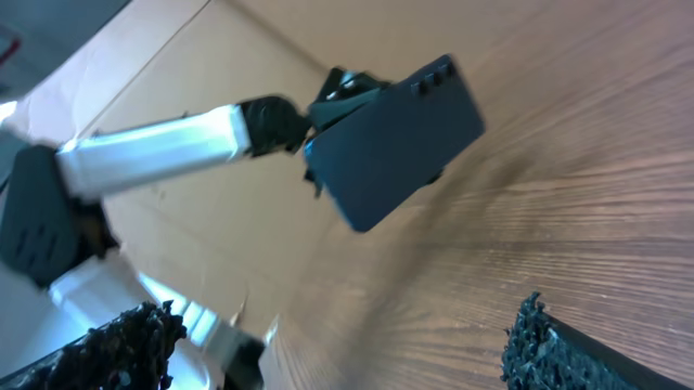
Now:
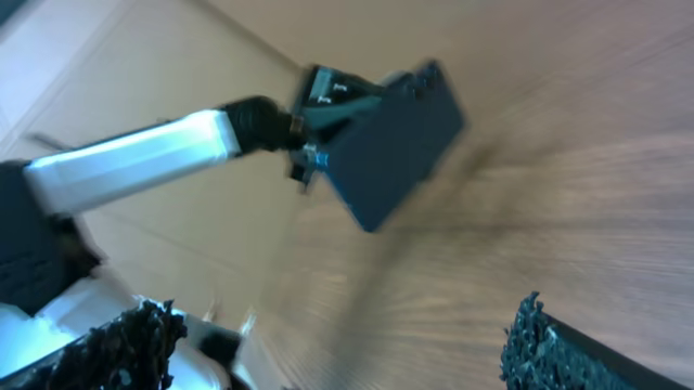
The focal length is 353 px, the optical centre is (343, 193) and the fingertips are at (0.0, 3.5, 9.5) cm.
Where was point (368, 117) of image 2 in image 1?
[362, 108]
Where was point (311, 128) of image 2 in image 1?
[316, 123]
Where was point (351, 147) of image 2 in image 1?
[340, 138]
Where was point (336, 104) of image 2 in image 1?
[341, 99]
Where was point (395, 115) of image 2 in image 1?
[395, 109]
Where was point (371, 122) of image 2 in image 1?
[365, 114]
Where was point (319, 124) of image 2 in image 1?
[324, 119]
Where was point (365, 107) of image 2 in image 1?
[365, 100]
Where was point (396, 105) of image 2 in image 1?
[396, 99]
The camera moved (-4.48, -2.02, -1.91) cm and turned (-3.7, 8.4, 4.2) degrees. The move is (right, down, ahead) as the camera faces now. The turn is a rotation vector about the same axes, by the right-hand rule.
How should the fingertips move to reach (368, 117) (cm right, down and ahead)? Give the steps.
In image 1: (362, 108)
Lens distortion: small
With the camera's turn undone = (362, 108) rotated by (3.7, -8.4, -4.2) degrees = (303, 84)
Parallax in x = 303 - 368 = -65 px
Pixels from centre = 303 - 343 = -40 px
Depth = (focal length * move right - pixels from centre * move ahead) / parallax = (353 * (-4.48) - (-40) * (-1.91)) / (-65) = (-1581.44 - 76.4) / (-65) = -1657.84 / (-65) = 25.5 cm
Right of the camera = (x - centre x) * depth / focal length = (368 - 343) * 25.5 / 353 = 1.8 cm
Down from the camera = (y - centre y) * depth / focal length = (117 - 193) * 25.5 / 353 = -5.5 cm
From the fingertips = (right, down, depth) - fingertips = (1.8, -5.5, 25.5) - (0.0, 3.5, 9.5) = (1.8, -9.0, 16.0) cm
Would the fingertips close on that exact spot? no
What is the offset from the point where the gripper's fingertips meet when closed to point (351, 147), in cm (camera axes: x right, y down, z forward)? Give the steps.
In image 1: (340, 138)
Lens distortion: small
With the camera's turn undone = (340, 138) rotated by (3.7, -8.4, -4.2) degrees = (282, 116)
Parallax in x = 282 - 351 = -69 px
Pixels from centre = 282 - 343 = -61 px
Depth = (focal length * move right - pixels from centre * move ahead) / parallax = (353 * (-4.48) - (-61) * (-1.91)) / (-69) = (-1581.44 - 116.51) / (-69) = -1697.95 / (-69) = 24.6 cm
Right of the camera = (x - centre x) * depth / focal length = (351 - 343) * 24.6 / 353 = 0.6 cm
Down from the camera = (y - centre y) * depth / focal length = (147 - 193) * 24.6 / 353 = -3.2 cm
From the fingertips = (right, down, depth) - fingertips = (0.6, -3.2, 24.6) - (0.0, 3.5, 9.5) = (0.6, -6.7, 15.1) cm
Would the fingertips close on that exact spot? no
